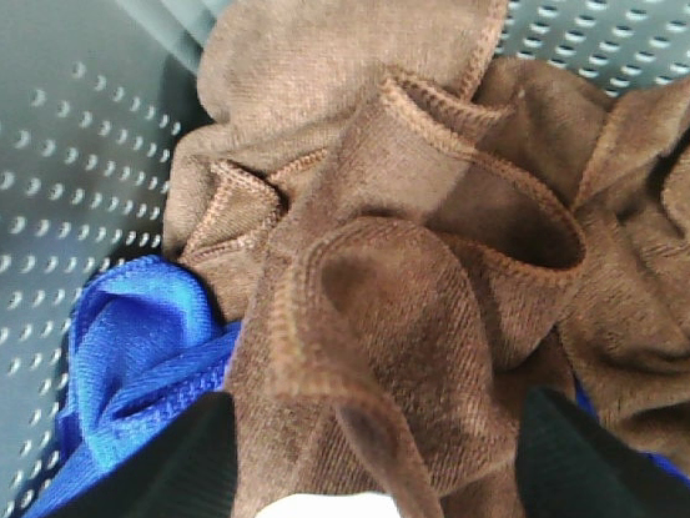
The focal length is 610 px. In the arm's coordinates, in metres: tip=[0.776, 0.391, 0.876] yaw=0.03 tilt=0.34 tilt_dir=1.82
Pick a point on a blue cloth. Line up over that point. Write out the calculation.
Blue cloth: at (150, 348)
Going straight down, the gripper lands at: (374, 434)
Offset right in the picture: about -0.077 m
Offset up in the picture: about 0.003 m
Picture right, in the arm's axes = (cos(yaw), sin(yaw)) = (cos(0.03), sin(0.03)) = (1.000, 0.030)
Picture up, in the arm's axes = (-sin(yaw), cos(yaw)) = (-0.030, 1.000)
Move = offset right * picture right + offset up * picture up = -0.077 * (1.000, 0.030) + 0.003 * (-0.030, 1.000) = (-0.077, 0.001) m
New position = tip + move = (0.776, 0.391) + (-0.077, 0.001) = (0.699, 0.392) m
Distance to move = sqrt((-0.077)^2 + 0.001^2) = 0.077 m
Lined up to begin with (within 0.02 m)? 0.077 >= 0.02, so no
